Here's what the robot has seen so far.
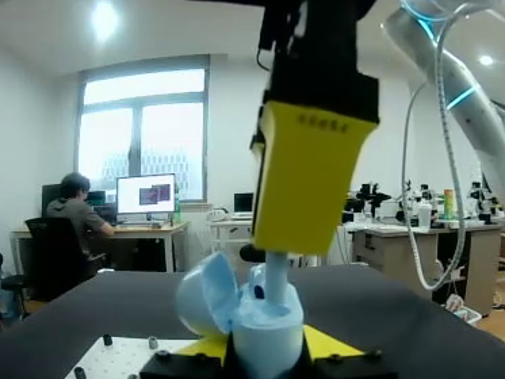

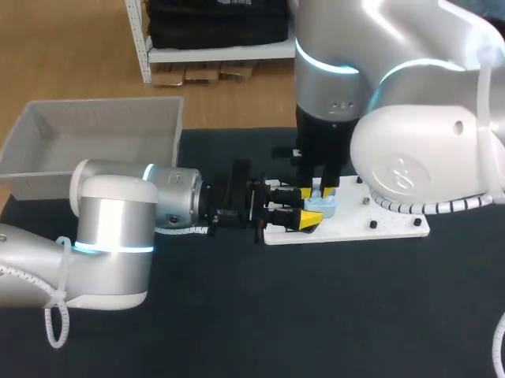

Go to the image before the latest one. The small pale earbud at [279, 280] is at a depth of 0.09 meters.
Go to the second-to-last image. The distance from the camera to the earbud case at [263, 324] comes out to 0.09 meters.
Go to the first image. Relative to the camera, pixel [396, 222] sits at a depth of 1.81 meters.
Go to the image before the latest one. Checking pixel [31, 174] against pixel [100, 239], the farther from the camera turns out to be pixel [31, 174].
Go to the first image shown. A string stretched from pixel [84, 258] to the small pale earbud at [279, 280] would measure 1.80 meters.
